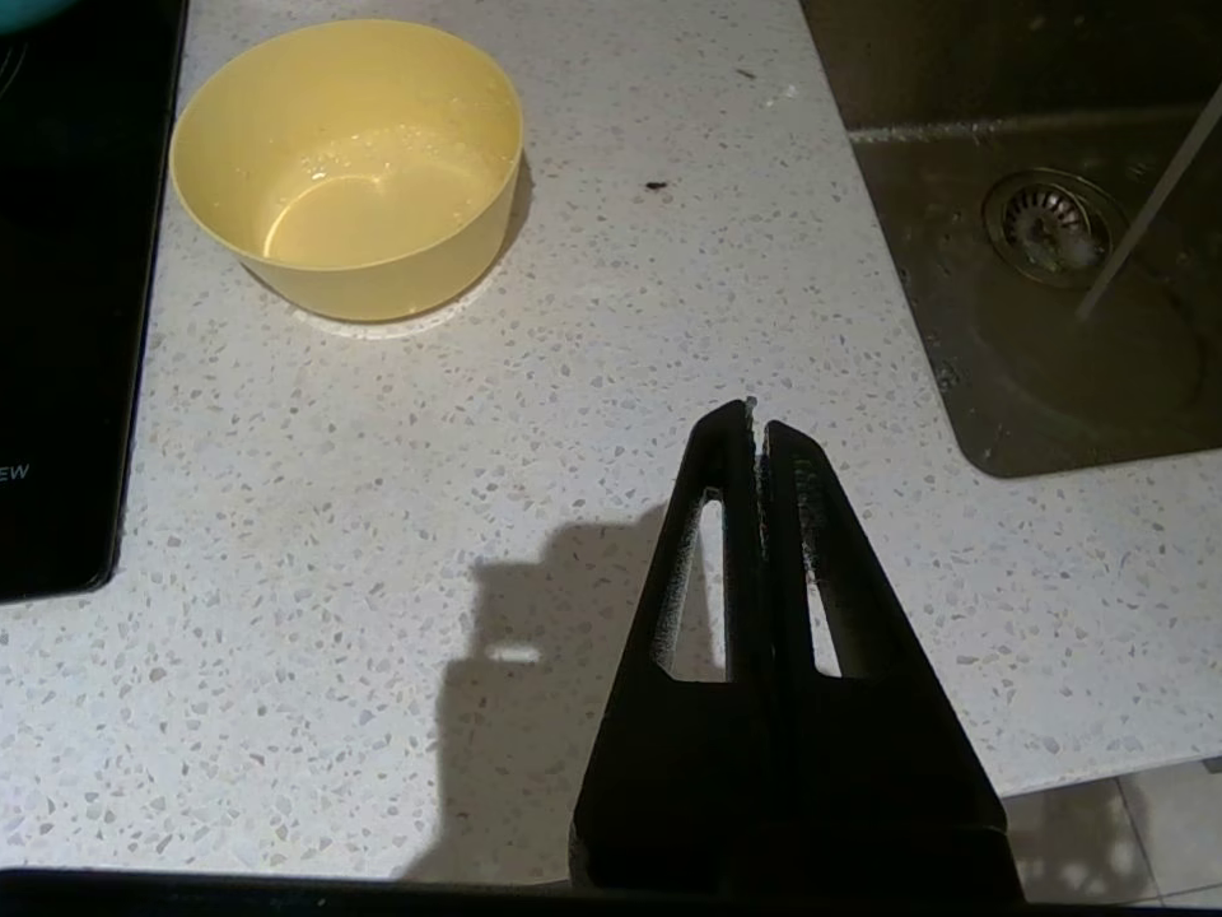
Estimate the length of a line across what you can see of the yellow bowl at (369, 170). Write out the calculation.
Actual size ≈ 12.3 cm
Edges: (177, 131), (513, 199)
Apparent size = √((513 - 177)² + (199 - 131)²) = 343 px
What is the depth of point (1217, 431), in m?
0.566
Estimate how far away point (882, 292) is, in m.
0.334
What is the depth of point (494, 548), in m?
0.285
